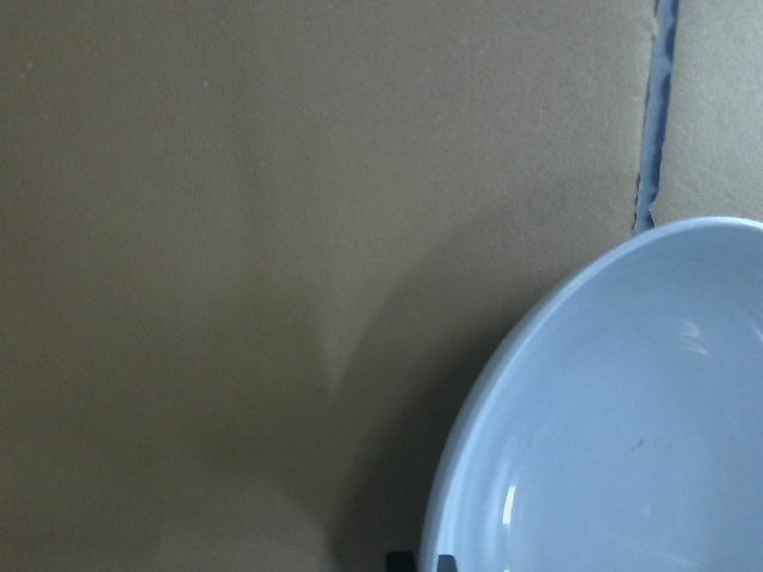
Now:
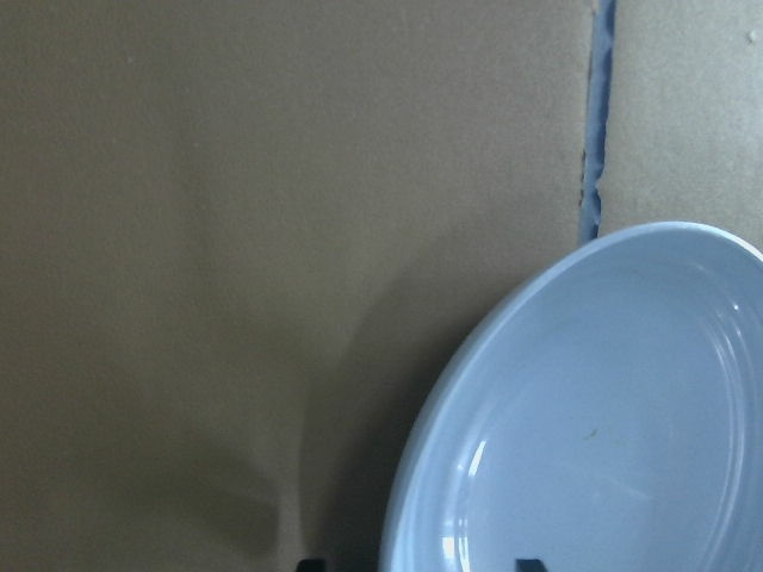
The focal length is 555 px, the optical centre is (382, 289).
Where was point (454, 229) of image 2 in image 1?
[505, 136]
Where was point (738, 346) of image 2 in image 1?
out of view
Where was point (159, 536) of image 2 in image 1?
out of view
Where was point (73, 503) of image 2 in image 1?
out of view
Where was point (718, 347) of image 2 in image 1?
out of view
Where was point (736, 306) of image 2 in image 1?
out of view
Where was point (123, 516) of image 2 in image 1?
out of view
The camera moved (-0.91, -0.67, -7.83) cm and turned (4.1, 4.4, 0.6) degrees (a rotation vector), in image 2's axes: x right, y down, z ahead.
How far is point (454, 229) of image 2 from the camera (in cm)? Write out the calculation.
Match in image 1: (505, 136)
Lens distortion: small
Without the rotation = (505, 136) rotated by (-4.1, -4.4, -0.6) degrees = (458, 179)
Shift in y = 179 − 229 = -50 px
Pixels from centre = 179 − 289 = -110 px
Depth = (focal length × move down − pixels from centre × move ahead) / shift = (555 × (-0.67) − (-110) × (-7.83)) / (-50) = (-371.85 − 861.3) / (-50) = -1233.15 / (-50) = 24.7 cm
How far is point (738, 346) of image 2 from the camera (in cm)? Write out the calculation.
Match in image 1: out of view, so can't triangulate
Estimated depth ≈ 22.6 cm
